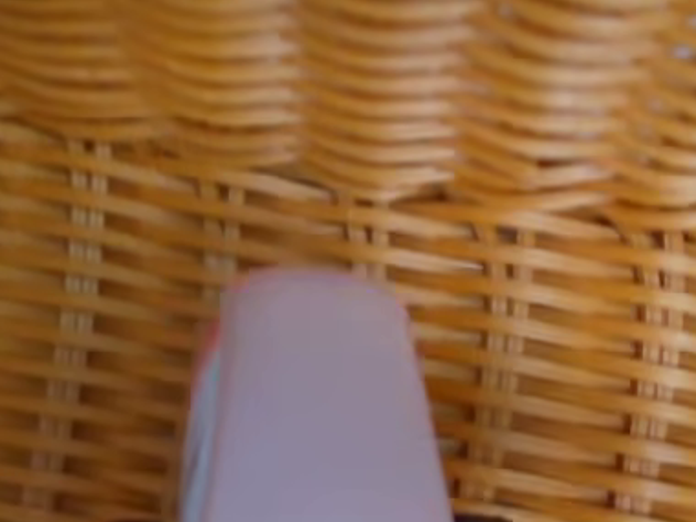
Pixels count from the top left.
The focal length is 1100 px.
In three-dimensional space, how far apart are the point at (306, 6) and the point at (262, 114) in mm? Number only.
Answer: 26
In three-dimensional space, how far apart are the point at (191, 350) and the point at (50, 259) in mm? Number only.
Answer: 27
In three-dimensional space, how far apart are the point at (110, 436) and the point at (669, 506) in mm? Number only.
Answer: 87
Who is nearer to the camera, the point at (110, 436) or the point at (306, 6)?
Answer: point at (306, 6)
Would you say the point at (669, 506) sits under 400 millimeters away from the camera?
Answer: Yes
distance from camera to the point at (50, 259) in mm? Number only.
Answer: 174
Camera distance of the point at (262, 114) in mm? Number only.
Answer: 163
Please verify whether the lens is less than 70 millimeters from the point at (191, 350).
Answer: No
